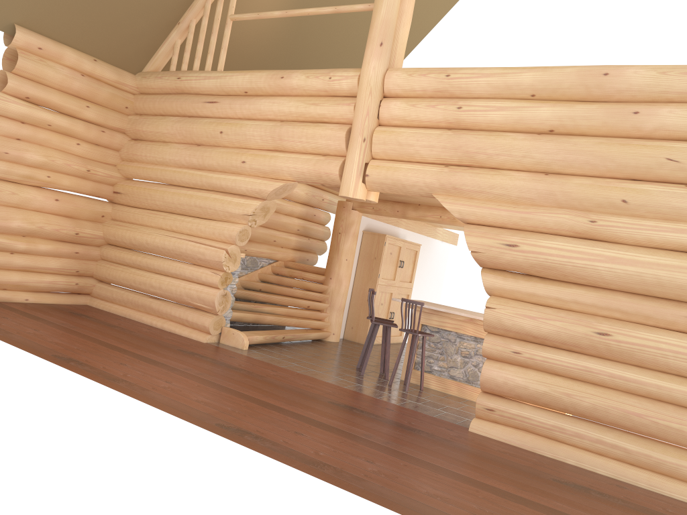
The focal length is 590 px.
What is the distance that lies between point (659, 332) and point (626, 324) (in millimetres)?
325

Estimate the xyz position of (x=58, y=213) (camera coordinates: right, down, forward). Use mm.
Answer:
(-4994, -769, 10408)

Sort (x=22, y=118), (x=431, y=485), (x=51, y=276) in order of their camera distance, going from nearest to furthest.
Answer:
1. (x=431, y=485)
2. (x=22, y=118)
3. (x=51, y=276)

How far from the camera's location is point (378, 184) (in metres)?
8.20

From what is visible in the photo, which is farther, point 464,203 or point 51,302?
point 51,302

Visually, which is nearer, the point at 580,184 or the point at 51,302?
the point at 580,184

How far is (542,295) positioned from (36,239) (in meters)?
8.24

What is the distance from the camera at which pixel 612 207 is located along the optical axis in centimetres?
660

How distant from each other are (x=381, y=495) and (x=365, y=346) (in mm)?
5275

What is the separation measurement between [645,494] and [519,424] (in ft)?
4.70

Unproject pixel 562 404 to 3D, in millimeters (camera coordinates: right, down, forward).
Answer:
(2437, 1639, 6620)

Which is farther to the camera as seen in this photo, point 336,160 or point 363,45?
point 363,45

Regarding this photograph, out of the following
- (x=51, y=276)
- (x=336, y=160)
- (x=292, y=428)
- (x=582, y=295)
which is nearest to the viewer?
(x=292, y=428)

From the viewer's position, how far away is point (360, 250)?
42.8ft

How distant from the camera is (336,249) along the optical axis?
40.4ft

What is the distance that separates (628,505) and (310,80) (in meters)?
6.84

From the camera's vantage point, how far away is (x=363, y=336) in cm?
1278

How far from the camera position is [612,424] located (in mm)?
6398

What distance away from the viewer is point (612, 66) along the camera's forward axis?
6.81 metres

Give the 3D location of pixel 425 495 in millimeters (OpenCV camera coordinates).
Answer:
(652, 1901, 4757)

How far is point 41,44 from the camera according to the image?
9.54 metres

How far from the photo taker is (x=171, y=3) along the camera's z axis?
10.4 metres

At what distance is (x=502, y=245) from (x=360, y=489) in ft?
11.9
